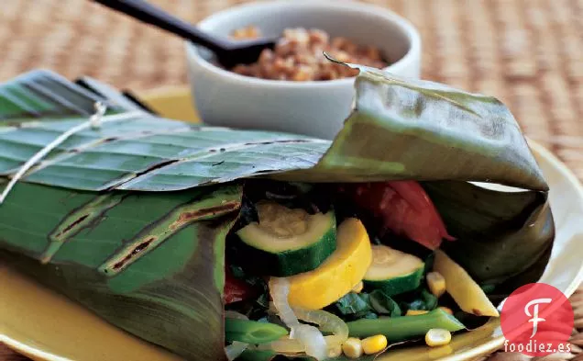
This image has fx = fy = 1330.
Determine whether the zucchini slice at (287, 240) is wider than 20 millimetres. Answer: yes
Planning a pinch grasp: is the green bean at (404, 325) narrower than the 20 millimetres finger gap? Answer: yes
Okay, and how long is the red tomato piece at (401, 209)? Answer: 54 millimetres
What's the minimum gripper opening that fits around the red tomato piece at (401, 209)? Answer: 24 millimetres
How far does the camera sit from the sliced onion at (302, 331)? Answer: 545 millimetres
